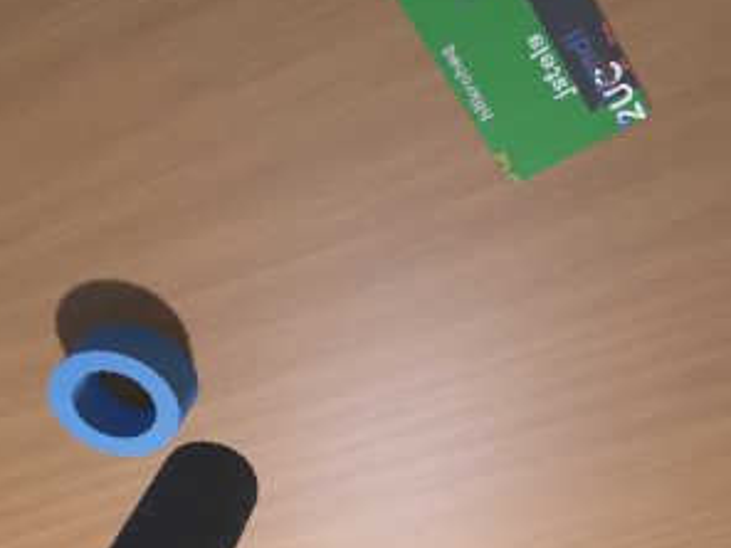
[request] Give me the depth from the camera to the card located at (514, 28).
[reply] 262 millimeters from the camera.
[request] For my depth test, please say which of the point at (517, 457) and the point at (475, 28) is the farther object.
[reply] The point at (517, 457), by depth.
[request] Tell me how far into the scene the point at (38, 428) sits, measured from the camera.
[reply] 385 millimeters from the camera.
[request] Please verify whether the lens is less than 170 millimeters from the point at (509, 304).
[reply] no
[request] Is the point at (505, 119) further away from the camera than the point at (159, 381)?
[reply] no
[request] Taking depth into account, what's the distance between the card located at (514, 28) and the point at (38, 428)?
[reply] 261 millimeters
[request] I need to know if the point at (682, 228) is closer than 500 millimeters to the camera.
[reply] yes
